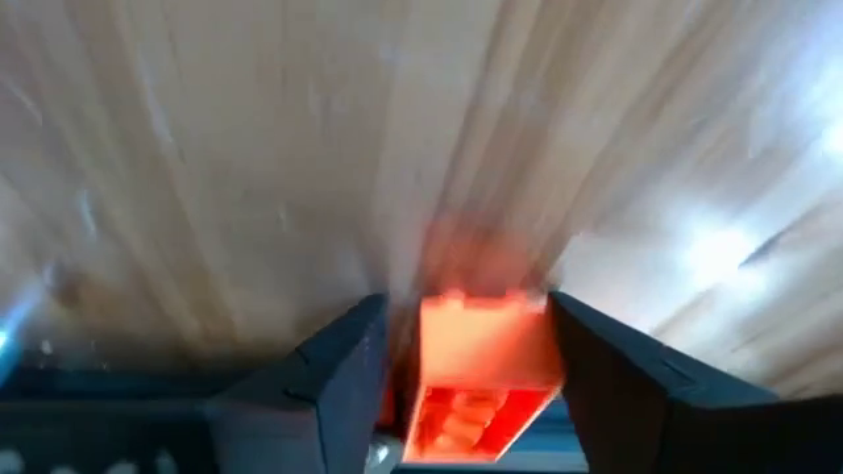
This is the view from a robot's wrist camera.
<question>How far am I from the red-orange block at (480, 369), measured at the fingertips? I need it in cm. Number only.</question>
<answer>2.0</answer>
